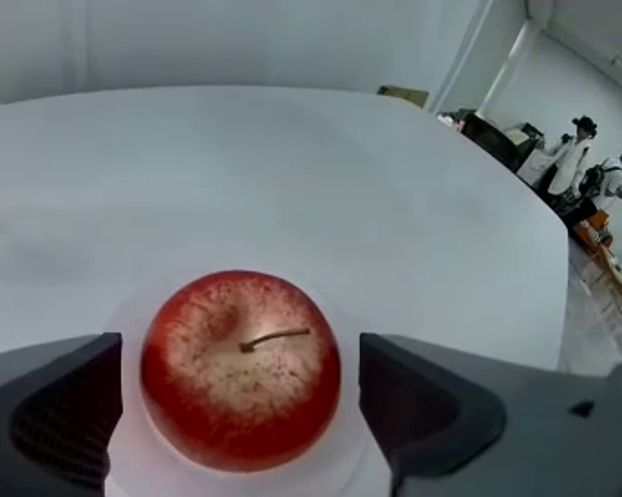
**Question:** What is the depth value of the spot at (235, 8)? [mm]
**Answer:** ~394 mm

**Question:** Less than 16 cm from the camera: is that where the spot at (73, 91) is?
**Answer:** no

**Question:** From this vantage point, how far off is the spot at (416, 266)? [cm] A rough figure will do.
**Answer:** ~27 cm

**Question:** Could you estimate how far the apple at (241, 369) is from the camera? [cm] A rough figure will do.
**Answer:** ~9 cm

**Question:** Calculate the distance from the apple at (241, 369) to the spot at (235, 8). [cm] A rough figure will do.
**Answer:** ~60 cm

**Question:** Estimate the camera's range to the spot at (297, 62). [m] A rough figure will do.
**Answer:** ~0.61 m

